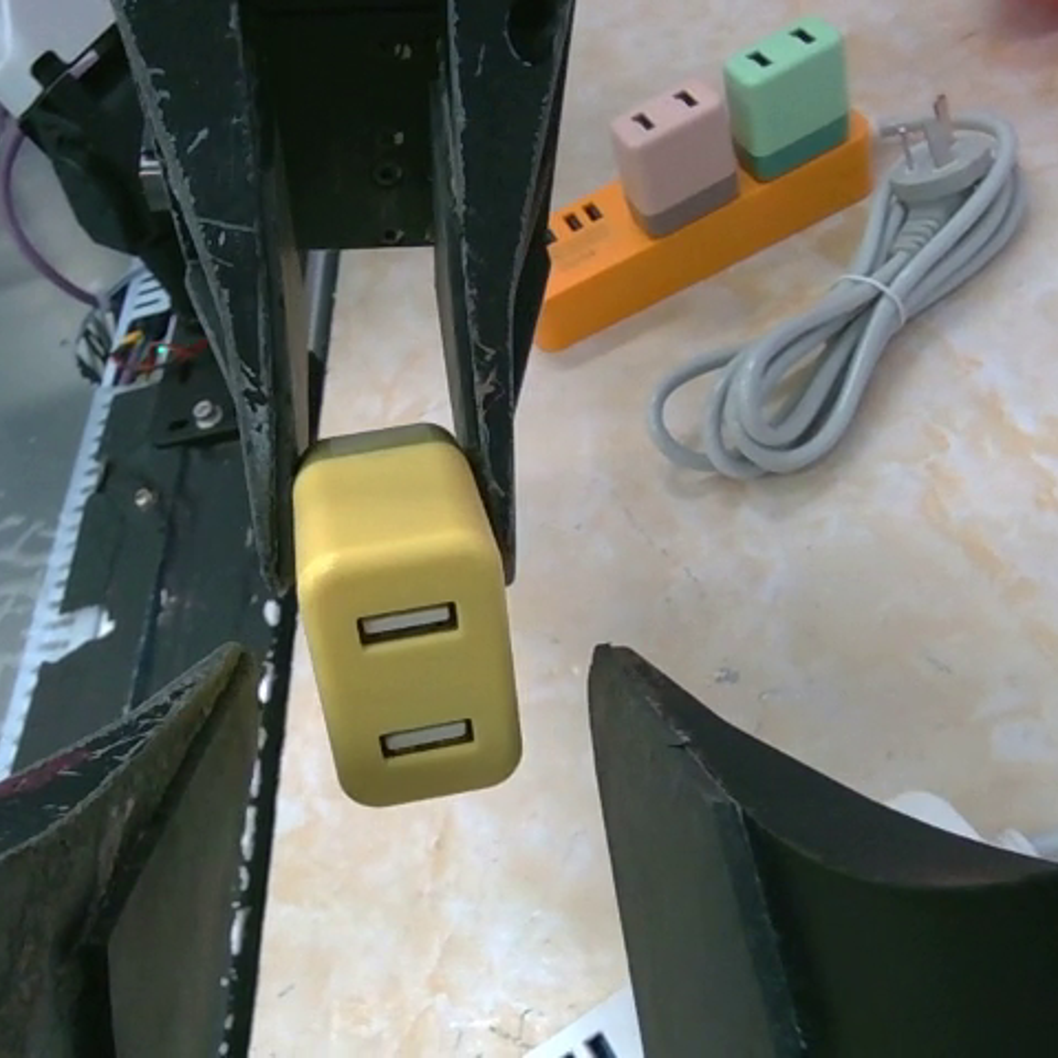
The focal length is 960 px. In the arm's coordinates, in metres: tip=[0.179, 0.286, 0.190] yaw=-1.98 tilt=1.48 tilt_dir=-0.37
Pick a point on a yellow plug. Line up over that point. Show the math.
Yellow plug: at (397, 552)
Going straight down, the gripper lands at: (429, 666)
Error right in the picture ~ 0.008 m, ignoring height (the point only appears left of the landing spot because of the viewpoint)
Error up in the picture ~ -0.004 m
Picture right, in the arm's axes = (cos(yaw), sin(yaw)) = (cos(-1.98), sin(-1.98)) = (-0.398, -0.917)
Picture up, in the arm's axes = (-sin(yaw), cos(yaw)) = (0.917, -0.398)
Move = error right * picture right + error up * picture up = 0.008 * (-0.398, -0.917) + (-0.004) * (0.917, -0.398) = (-0.007, -0.006) m
New position = tip + move = (0.179, 0.286) + (-0.007, -0.006) = (0.172, 0.280) m
Distance to move = sqrt((-0.007)**2 + (-0.006)**2) = 0.009 m
Lined up to begin with (within 0.02 m)? 0.009 < 0.02, so yes
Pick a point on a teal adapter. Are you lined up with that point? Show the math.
Teal adapter: at (787, 87)
Going straight down, the gripper lands at: (429, 666)
Error right in the picture ~ 0.103 m
Error up in the picture ~ 0.272 m
Picture right, in the arm's axes = (cos(yaw), sin(yaw)) = (cos(-1.98), sin(-1.98)) = (-0.398, -0.917)
Picture up, in the arm's axes = (-sin(yaw), cos(yaw)) = (0.917, -0.398)
Move = error right * picture right + error up * picture up = 0.103 * (-0.398, -0.917) + 0.272 * (0.917, -0.398) = (0.208, -0.203) m
New position = tip + move = (0.179, 0.286) + (0.208, -0.203) = (0.387, 0.083) m
Distance to move = sqrt(0.208**2 + (-0.203)**2) = 0.291 m
Lined up (within 0.02 m)? 0.291 >= 0.02, so no
